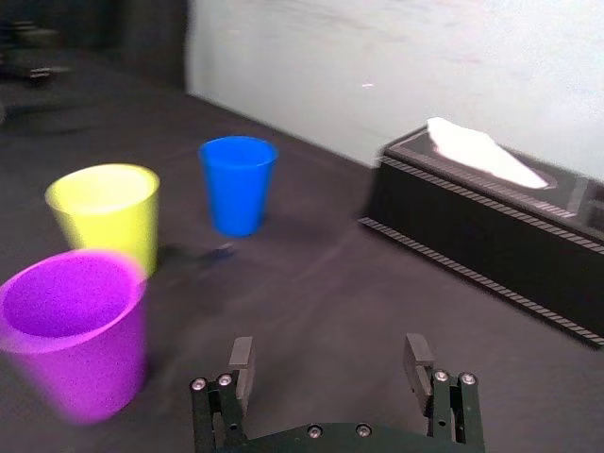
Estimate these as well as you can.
Input: To pick up the blue cup at (231, 205), how wide is it across?
Output: 5.8 cm
Input: From the image, estimate how long the blue cup at (231, 205) really is.
Output: 9.5 cm
Input: What distance separates the blue cup at (231, 205) from the yellow-green cup at (95, 224)?
Output: 12.4 cm
Input: Of the blue cup at (231, 205) and the purple cup at (72, 311), which is a longer way from the camera?
Output: the blue cup
Input: Depth of the yellow-green cup at (95, 224) from the viewer?
Output: 24.1 cm
